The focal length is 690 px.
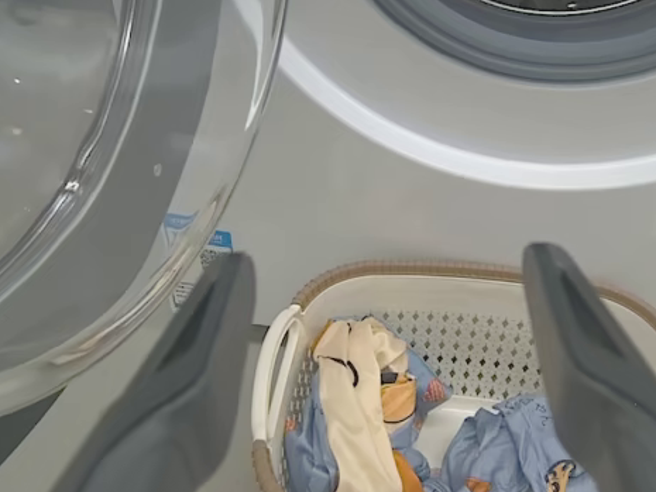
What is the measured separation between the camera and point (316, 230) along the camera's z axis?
548mm

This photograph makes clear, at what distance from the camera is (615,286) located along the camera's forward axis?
52.6 cm

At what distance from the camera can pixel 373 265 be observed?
21.06 inches

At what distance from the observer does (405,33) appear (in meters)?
0.446

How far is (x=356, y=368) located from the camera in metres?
0.482

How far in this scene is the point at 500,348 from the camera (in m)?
0.570

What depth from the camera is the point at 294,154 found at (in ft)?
1.659

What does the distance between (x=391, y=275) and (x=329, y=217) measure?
65 mm

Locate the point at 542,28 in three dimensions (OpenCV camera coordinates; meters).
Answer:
(0.138, -0.141, 0.433)

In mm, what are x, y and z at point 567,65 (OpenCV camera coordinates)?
(156, -118, 438)

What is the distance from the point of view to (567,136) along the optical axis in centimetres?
47.0

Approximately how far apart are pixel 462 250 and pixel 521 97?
13.0 cm

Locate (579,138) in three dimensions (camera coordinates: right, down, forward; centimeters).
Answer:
(17.4, -7.5, 47.0)

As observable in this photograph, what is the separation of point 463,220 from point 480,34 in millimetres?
142

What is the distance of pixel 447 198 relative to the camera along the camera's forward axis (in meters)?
0.502
